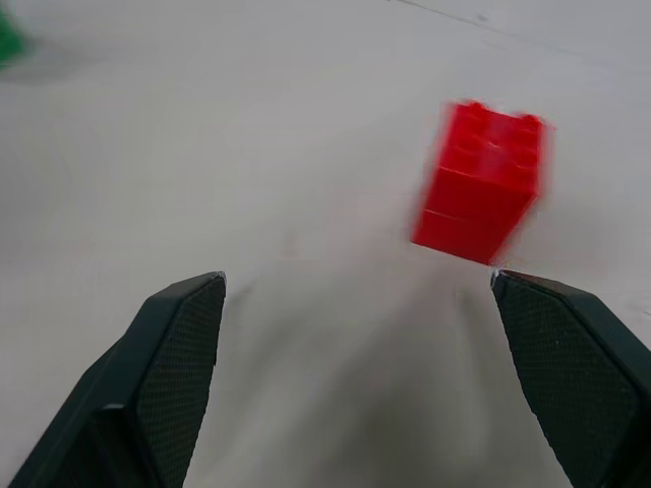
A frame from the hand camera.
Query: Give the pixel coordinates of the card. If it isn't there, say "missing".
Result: missing
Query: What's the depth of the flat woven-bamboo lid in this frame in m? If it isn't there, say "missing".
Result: missing
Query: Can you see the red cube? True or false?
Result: true
